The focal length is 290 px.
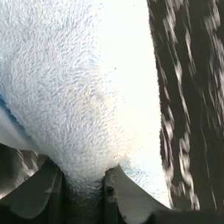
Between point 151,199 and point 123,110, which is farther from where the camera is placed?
point 123,110

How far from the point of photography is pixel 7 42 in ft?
0.35

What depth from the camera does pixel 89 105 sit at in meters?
0.11

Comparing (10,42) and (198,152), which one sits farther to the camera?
(198,152)

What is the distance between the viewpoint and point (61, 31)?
10.7 cm

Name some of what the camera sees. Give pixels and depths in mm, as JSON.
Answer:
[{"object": "light blue towel", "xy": [74, 53], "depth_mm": 108}]

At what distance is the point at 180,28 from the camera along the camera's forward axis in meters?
0.55

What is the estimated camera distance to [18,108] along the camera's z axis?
11.1cm

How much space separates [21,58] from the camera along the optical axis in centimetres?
10.8

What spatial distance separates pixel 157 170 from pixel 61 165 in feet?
0.17

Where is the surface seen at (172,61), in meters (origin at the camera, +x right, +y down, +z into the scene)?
(0.105, -0.089, 0.515)

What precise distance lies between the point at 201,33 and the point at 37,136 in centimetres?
53.0

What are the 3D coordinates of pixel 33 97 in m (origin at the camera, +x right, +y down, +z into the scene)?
(-0.031, -0.006, 0.109)

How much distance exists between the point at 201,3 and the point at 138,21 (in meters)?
0.54

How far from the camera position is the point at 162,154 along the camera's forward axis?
457 millimetres

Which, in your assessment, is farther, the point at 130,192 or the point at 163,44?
the point at 163,44

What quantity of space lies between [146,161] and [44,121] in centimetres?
5.1

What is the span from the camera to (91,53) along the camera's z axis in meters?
0.11
